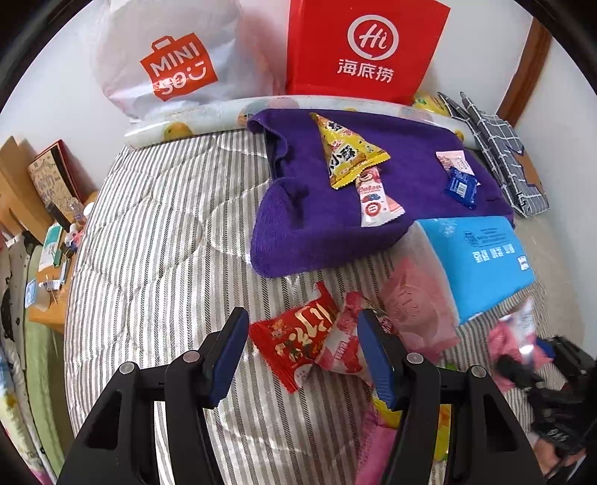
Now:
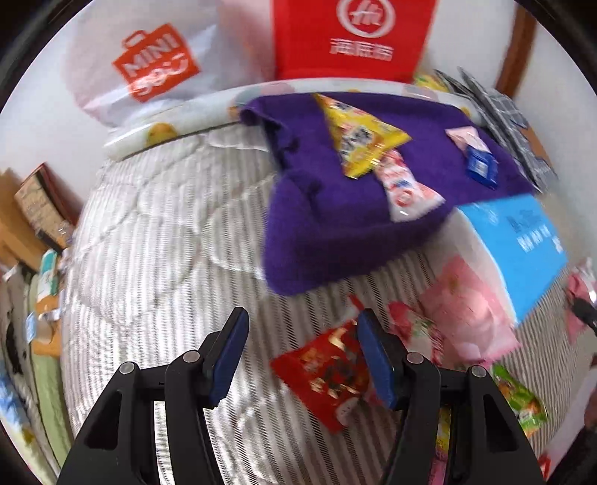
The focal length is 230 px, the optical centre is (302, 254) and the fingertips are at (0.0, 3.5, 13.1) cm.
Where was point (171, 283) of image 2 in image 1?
[175, 259]
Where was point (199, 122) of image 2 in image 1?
[212, 126]
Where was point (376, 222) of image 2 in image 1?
[347, 226]
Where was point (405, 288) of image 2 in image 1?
[367, 283]
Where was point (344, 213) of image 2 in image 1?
[323, 216]
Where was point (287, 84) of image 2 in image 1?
[292, 99]
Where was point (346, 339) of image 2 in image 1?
[307, 314]
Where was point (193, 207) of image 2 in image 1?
[200, 199]
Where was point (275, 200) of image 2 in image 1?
[267, 202]
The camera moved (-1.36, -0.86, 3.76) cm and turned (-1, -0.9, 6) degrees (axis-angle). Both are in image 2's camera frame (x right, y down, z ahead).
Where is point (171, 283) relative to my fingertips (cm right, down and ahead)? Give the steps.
In image 1: (175, 259)
Lens distortion: too large to triangulate
Depth ~ 15.0 cm
Right of the camera ~ -9.8 cm
Down from the camera ~ 2.2 cm
Offset = (right, down, depth) - fingertips = (-9.8, 2.2, 15.0) - (0.0, 3.5, 13.1) = (-9.8, -1.3, 1.9) cm
Between the fingers? no
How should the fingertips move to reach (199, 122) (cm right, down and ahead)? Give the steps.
In image 1: (212, 126)
Lens distortion: too large to triangulate
Depth ~ 22.2 cm
Right of the camera ~ -12.3 cm
Down from the camera ~ -15.7 cm
Offset = (right, down, depth) - fingertips = (-12.3, -15.7, 22.2) - (0.0, 3.5, 13.1) = (-12.3, -19.2, 9.1) cm
Between the fingers? no
